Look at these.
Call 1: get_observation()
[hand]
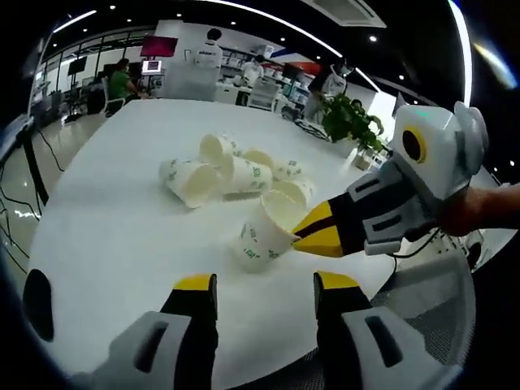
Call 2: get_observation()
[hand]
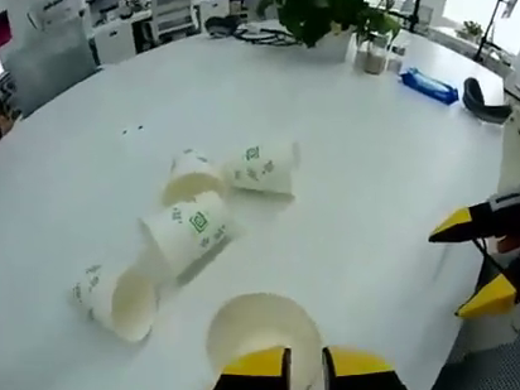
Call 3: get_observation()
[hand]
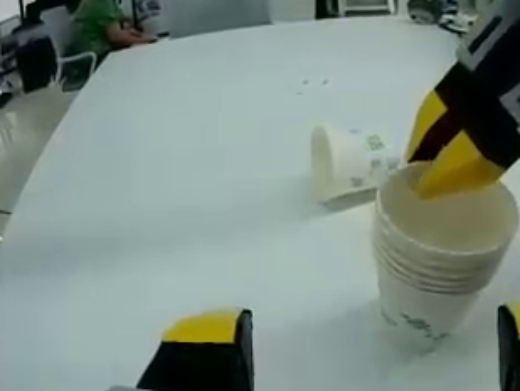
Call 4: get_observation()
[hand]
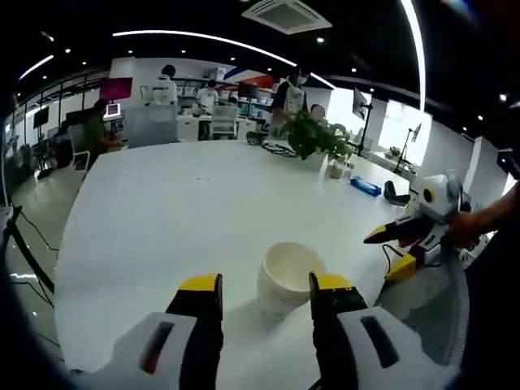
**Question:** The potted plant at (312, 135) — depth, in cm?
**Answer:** 75.7

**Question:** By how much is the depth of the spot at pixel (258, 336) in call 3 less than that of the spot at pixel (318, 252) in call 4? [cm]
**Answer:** 11.3

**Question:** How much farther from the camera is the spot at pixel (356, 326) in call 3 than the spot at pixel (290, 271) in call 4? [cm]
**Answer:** 4.0

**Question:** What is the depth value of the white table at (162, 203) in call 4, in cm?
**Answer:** 41.3

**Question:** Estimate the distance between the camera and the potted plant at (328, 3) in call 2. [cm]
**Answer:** 54.2

